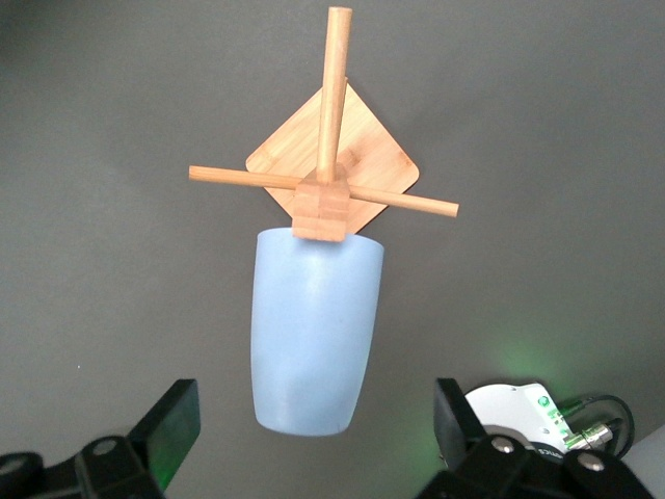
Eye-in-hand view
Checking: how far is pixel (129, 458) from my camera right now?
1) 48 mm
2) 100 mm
2) 100 mm
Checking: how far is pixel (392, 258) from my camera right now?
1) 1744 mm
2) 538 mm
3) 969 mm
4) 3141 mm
2) 538 mm
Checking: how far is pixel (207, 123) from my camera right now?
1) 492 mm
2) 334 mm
1) 492 mm
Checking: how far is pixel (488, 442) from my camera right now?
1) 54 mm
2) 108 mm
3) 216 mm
2) 108 mm
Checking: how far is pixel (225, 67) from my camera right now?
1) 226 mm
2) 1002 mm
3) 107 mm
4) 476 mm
4) 476 mm
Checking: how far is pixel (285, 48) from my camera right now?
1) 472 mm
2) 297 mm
1) 472 mm
